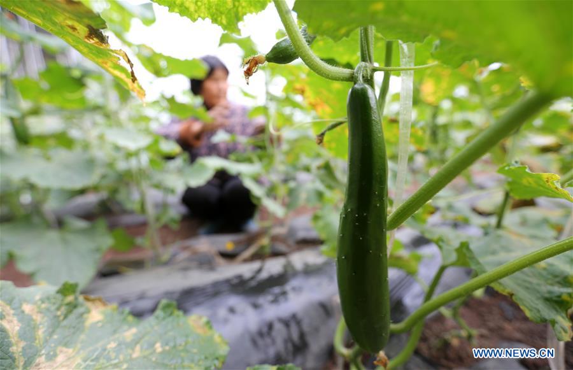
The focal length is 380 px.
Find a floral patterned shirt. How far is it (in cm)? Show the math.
Position in the image: (231, 128)
Endpoints: (157, 133), (264, 123)
Apparent span = √((264 - 157)² + (133 - 123)²) = 107 px
True span ≈ 49.6 cm
Distance = focal length · true span / apparent span = 380 · 49.6 / 107 = 176.1 cm
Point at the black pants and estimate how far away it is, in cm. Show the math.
Position in the image: (221, 200)
Endpoints: (183, 195), (256, 206)
Apparent span = √((256 - 183)² + (206 - 195)²) = 74 px
True span ≈ 33.8 cm
Distance = focal length · true span / apparent span = 380 · 33.8 / 74 = 173.6 cm
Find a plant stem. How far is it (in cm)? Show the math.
Position in the image: (470, 155)
Endpoints: (388, 225), (547, 95)
Apparent span = √((547 - 388)² + (225 - 95)²) = 205 px
True span ≈ 15.3 cm
Distance = focal length · true span / apparent span = 380 · 15.3 / 205 = 28.4 cm
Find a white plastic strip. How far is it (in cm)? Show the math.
Position in the image: (403, 125)
Endpoints: (388, 253), (409, 43)
Apparent span = √((409 - 388)² + (253 - 43)²) = 211 px
True span ≈ 21.0 cm
Distance = focal length · true span / apparent span = 380 · 21.0 / 211 = 37.8 cm
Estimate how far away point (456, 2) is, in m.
0.234
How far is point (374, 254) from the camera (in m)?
0.341
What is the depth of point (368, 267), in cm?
34.3
